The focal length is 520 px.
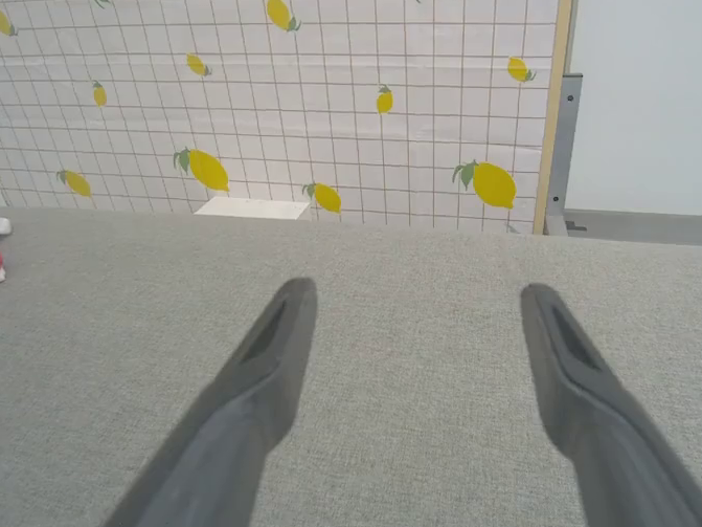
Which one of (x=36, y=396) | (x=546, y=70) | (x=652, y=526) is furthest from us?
(x=546, y=70)

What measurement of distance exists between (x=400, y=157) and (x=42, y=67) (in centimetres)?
75.1

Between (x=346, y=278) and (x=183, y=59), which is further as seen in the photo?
(x=183, y=59)

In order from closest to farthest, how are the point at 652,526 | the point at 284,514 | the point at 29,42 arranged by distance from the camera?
the point at 652,526 < the point at 284,514 < the point at 29,42

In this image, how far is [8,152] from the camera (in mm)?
1229

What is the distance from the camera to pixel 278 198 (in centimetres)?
109.6

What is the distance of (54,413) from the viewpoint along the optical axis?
321 mm

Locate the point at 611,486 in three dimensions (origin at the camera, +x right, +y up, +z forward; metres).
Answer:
(0.035, -0.030, 0.067)

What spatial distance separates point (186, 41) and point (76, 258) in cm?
63.8

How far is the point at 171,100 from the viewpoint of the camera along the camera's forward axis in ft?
3.430

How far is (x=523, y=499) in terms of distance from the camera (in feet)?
0.804

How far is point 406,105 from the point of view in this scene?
0.918 metres

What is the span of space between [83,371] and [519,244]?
35.0 centimetres

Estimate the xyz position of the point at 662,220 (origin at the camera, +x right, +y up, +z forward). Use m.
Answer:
(0.675, 0.092, 1.047)

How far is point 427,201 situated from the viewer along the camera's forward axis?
3.293ft

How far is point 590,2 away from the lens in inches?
34.44

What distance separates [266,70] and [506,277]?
0.717 m

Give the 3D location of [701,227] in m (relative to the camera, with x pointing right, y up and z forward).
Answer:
(0.752, 0.075, 1.029)

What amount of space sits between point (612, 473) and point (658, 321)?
0.331 metres

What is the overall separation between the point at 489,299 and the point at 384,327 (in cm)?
8.4

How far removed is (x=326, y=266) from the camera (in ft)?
1.430

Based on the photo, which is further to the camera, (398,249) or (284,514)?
(398,249)

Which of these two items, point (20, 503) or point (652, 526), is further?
point (20, 503)
